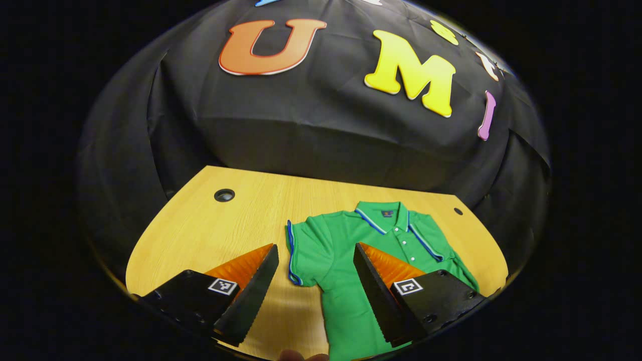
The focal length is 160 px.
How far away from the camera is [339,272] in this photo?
0.219 meters

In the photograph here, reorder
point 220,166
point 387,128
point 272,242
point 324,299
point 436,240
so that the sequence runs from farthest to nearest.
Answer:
point 220,166 → point 387,128 → point 436,240 → point 272,242 → point 324,299

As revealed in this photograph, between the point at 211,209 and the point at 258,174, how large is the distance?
20.1 cm

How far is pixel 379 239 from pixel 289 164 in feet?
1.095

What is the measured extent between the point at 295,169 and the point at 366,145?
8.89 inches

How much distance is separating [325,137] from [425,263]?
1.390 ft

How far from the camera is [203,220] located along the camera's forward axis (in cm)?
24.7

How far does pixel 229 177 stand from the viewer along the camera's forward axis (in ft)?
1.325

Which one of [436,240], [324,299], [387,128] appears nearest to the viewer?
[324,299]

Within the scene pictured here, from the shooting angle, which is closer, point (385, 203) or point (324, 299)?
point (324, 299)

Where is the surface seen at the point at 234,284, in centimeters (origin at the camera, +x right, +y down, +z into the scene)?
(-4.9, 6.5, 6.6)

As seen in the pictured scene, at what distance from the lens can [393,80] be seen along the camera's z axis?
32.6 centimetres

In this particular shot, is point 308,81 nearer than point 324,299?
No

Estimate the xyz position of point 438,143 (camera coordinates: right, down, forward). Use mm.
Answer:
(410, -162, 428)

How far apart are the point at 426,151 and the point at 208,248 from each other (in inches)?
25.45

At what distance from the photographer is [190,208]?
26.2cm

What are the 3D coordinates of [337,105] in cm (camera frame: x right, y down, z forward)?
(4.6, -23.3, 37.1)

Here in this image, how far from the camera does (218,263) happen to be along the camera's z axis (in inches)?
7.25

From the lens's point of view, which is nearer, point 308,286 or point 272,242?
point 308,286

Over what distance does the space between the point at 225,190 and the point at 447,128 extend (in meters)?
0.716

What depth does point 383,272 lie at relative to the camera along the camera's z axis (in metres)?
0.090

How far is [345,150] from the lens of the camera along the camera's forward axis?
44.3 centimetres

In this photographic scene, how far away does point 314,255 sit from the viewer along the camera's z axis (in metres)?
0.248
